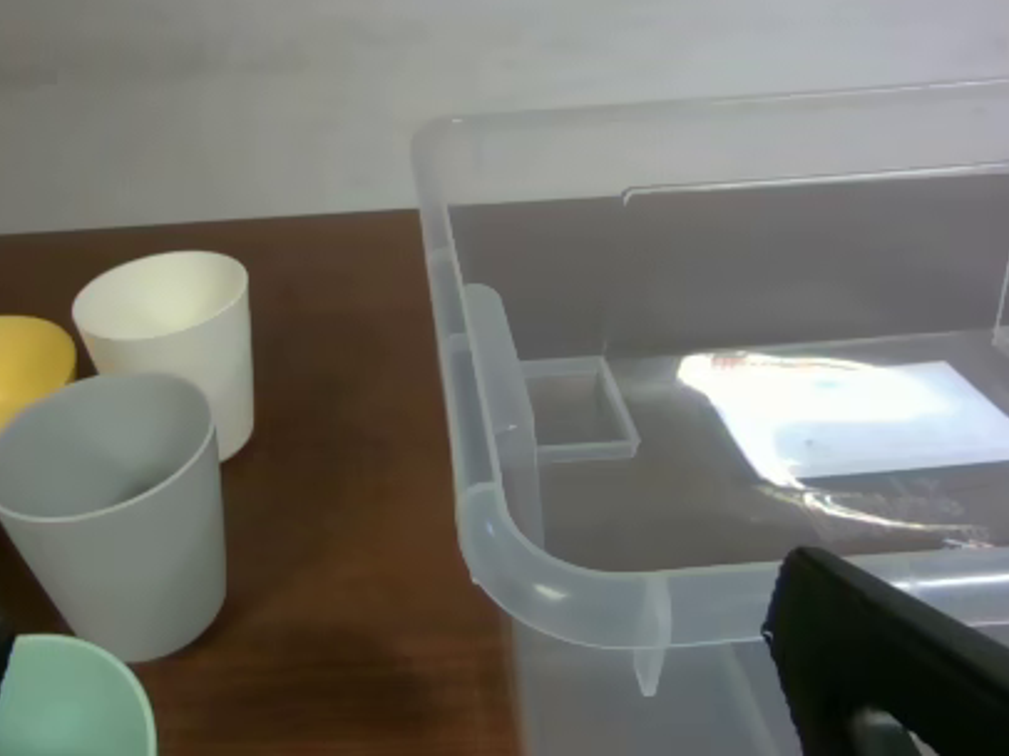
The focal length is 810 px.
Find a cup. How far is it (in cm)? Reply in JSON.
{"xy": [162, 309], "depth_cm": 37.8}
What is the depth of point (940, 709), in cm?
6.8
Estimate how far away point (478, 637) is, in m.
0.29
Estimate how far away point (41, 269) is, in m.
0.59
